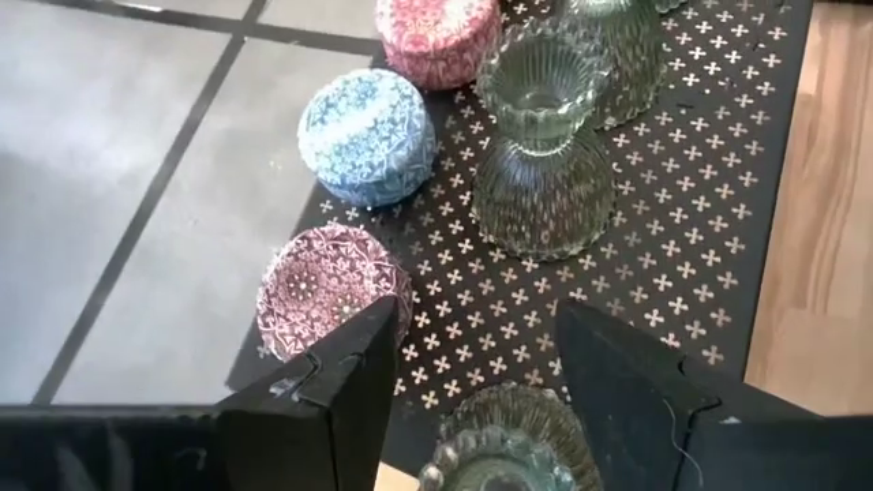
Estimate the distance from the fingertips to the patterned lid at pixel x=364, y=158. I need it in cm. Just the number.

15.6

